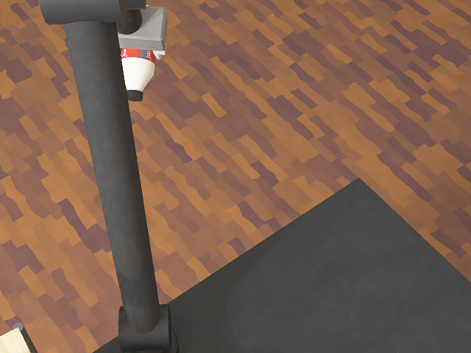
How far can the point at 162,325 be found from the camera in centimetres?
119.1

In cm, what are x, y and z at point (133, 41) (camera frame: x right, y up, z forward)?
(-15.9, 21.0, 116.6)

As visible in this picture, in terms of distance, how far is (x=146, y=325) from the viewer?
46.25 inches

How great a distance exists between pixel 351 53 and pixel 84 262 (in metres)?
1.34

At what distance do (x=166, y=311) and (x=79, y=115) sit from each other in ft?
5.65

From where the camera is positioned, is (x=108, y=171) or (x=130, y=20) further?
(x=130, y=20)

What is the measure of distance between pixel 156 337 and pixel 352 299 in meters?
0.38

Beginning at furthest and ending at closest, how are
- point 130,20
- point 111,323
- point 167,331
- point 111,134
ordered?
point 111,323, point 167,331, point 130,20, point 111,134

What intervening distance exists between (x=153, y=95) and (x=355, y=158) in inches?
31.69

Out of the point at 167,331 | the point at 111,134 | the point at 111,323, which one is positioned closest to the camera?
the point at 111,134

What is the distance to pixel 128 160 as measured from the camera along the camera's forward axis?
932mm

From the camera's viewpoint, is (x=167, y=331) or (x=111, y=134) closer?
(x=111, y=134)

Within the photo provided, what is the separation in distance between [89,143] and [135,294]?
0.29 meters

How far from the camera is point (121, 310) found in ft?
3.96

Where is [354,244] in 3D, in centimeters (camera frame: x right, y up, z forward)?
(22.7, -13.0, 142.7)

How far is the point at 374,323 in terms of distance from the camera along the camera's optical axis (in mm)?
1330

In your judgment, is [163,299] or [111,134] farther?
[163,299]

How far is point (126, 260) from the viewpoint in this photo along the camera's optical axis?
1.06 metres

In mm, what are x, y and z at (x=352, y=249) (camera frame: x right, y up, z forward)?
(222, -139, 1421)

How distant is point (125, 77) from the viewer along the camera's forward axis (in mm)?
1292

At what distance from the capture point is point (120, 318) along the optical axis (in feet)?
3.93

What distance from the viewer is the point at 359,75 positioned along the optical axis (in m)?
2.91

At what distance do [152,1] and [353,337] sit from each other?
7.219 feet
